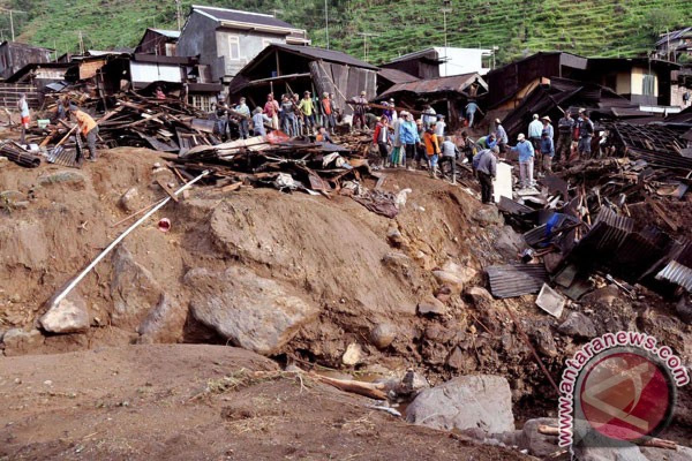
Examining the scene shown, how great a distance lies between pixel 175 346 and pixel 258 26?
2661cm

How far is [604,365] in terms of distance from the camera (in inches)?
404

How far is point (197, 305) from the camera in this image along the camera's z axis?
9.98 metres

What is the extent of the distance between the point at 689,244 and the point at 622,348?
2487 mm

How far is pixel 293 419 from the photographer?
253 inches

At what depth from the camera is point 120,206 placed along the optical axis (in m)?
11.7

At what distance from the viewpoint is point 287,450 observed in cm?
554

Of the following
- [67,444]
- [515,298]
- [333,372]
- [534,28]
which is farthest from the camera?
[534,28]

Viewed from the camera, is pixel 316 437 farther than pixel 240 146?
No

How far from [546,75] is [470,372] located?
671 inches

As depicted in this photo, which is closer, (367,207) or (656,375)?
(656,375)

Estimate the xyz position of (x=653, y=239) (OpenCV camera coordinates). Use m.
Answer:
(6.06, 0.18, 11.73)

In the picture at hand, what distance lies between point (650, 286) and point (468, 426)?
6130mm

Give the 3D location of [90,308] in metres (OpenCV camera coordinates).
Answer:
(-4.24, 1.30, 9.88)

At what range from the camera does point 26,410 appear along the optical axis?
6512 mm

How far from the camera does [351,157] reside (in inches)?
566

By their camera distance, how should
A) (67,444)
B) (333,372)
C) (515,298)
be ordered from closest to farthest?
(67,444), (333,372), (515,298)

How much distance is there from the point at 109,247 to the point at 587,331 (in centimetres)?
884

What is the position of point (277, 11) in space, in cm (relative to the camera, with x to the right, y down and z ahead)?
(-615, -1953, 5309)

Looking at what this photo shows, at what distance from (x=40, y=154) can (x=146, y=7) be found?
5737cm

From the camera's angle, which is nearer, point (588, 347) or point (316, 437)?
point (316, 437)

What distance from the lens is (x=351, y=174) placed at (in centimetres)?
1409

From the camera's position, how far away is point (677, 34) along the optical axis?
3631cm
